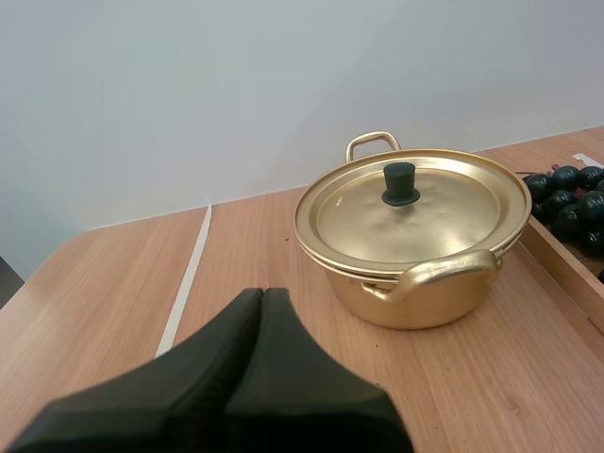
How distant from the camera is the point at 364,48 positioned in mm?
407

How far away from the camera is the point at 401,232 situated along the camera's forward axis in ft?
0.814

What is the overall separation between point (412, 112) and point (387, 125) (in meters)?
0.034

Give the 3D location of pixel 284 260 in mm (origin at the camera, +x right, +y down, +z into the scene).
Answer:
(-25, 36, 373)

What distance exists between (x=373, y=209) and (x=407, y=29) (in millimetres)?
243

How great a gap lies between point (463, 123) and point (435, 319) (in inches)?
11.92

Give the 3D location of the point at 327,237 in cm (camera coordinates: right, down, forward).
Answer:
(1.3, 0.9, 27.0)

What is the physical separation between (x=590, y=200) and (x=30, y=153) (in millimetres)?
600

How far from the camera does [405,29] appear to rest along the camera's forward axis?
0.397 m

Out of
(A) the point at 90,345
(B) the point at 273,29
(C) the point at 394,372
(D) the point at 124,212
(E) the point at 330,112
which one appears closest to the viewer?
(C) the point at 394,372

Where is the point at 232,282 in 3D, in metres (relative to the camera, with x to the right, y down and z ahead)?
(-0.075, 0.056, 0.361)

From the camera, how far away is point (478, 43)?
408 mm

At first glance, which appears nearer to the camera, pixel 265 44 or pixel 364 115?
pixel 265 44

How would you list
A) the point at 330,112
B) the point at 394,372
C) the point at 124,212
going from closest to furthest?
1. the point at 394,372
2. the point at 330,112
3. the point at 124,212

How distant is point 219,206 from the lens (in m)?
0.506

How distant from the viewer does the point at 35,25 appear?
0.385 meters

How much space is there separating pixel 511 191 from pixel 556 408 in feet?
0.459

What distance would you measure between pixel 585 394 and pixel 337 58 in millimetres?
372

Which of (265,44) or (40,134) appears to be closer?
(265,44)

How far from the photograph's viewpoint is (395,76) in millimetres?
425

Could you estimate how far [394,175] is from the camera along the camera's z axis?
0.261 meters

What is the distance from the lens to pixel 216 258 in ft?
1.317

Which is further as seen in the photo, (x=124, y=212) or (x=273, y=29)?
(x=124, y=212)
